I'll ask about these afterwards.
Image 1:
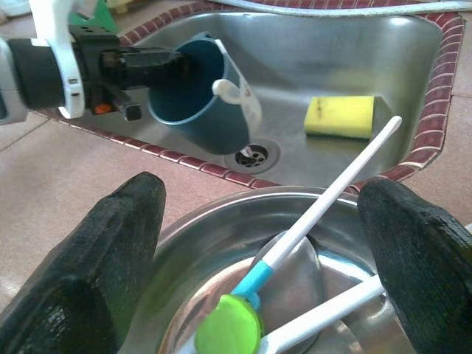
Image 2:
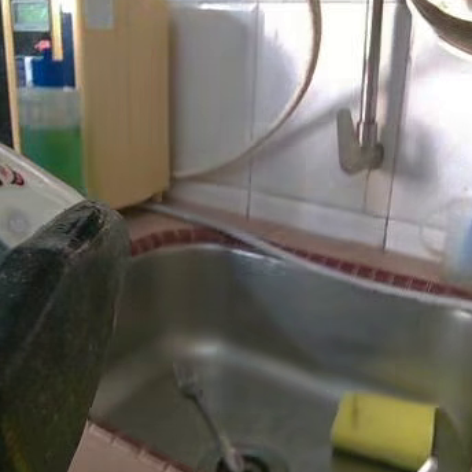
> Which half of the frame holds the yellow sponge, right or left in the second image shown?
Right
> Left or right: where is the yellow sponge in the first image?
Right
